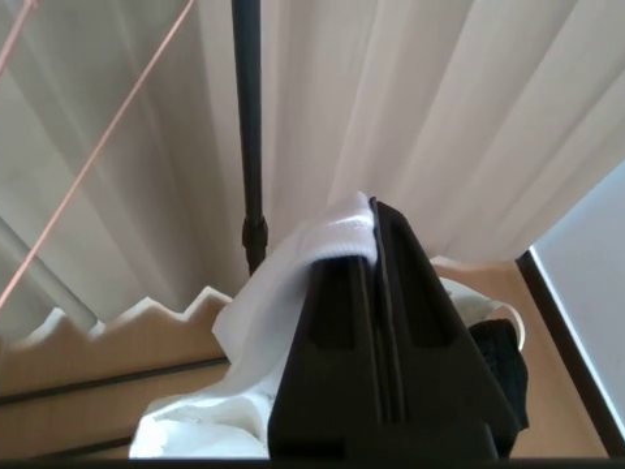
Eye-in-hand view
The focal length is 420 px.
Q: Looking at this photo, is the surface at column 238, row 218 or the surface at column 473, row 71 farther from where the picture was taken? Answer in a sentence.
A: Of the surface at column 238, row 218 and the surface at column 473, row 71, the one with the larger depth is the surface at column 238, row 218.
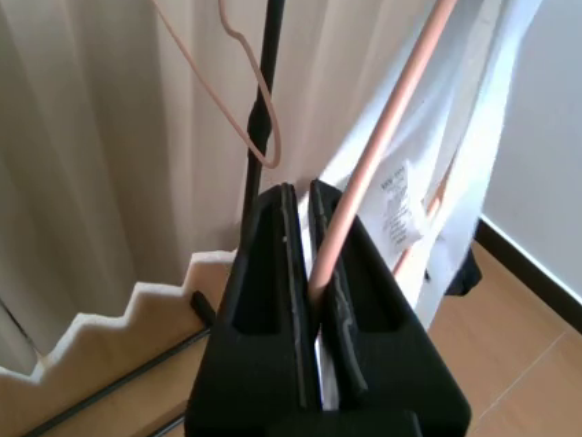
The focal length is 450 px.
Q: Looking at this photo, is the surface at column 529, row 349 or the surface at column 515, row 272 farther from where the picture was taken? Answer in a sentence.
A: Of the surface at column 529, row 349 and the surface at column 515, row 272, the one with the larger depth is the surface at column 515, row 272.
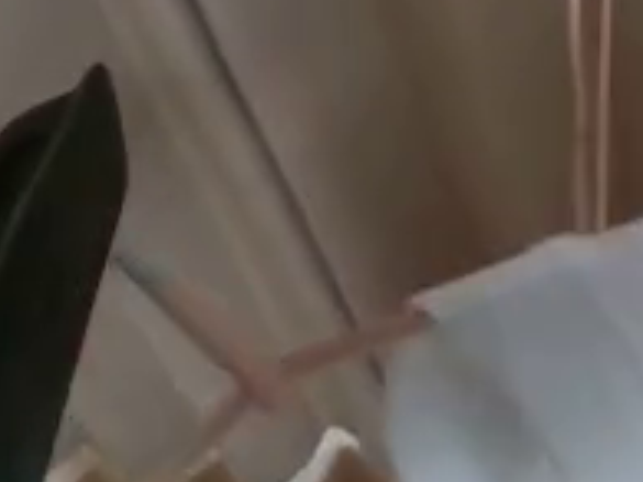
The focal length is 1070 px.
Q: Looking at this photo, is the surface at column 176, row 242 or the surface at column 321, row 28 farther from where the picture was taken? Answer in a sentence.
A: Of the surface at column 176, row 242 and the surface at column 321, row 28, the one with the larger depth is the surface at column 176, row 242.
